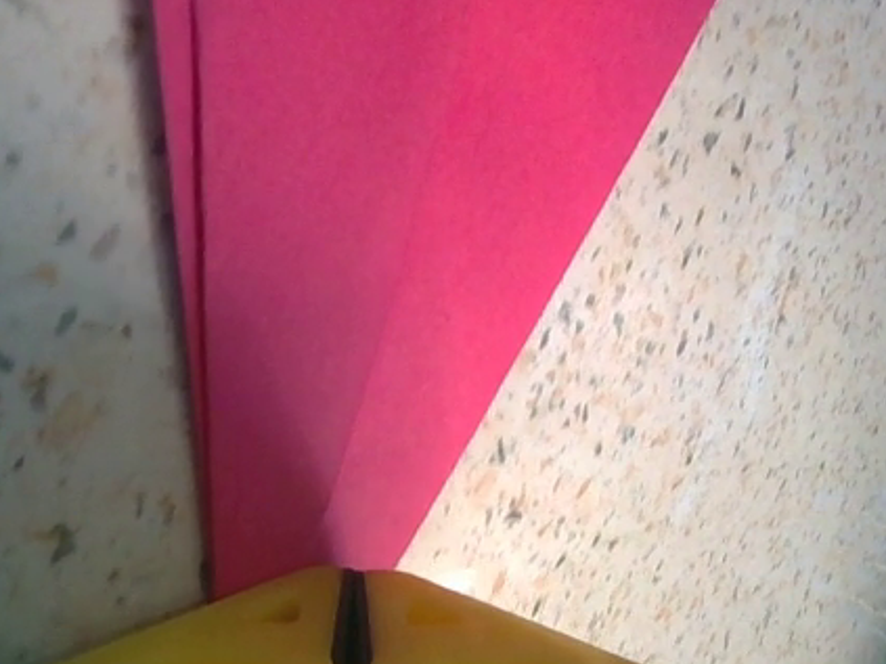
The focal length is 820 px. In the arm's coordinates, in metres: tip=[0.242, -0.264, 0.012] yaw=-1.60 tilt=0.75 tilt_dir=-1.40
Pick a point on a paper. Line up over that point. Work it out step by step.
Paper: at (384, 122)
Where the gripper would land: (331, 593)
Error right in the image ≈ 0.005 m
Error up in the image ≈ 0.054 m
Image right, in the arm's axes = (cos(yaw), sin(yaw)) = (cos(-1.60), sin(-1.60)) = (-0.029, -1.000)
Image up, in the arm's axes = (-sin(yaw), cos(yaw)) = (1.000, -0.029)
Move = error right × image right + error up × image up = 0.005 × (-0.029, -1.000) + 0.054 × (1.000, -0.029) = (0.054, -0.007) m
Target = tip + move = (0.242, -0.264) + (0.054, -0.007) = (0.296, -0.271) m
Distance to move = √(0.054² + (-0.007)²) = 0.054 m
Lined up to begin with (within 0.02 m)? 0.054 ≥ 0.02, so no
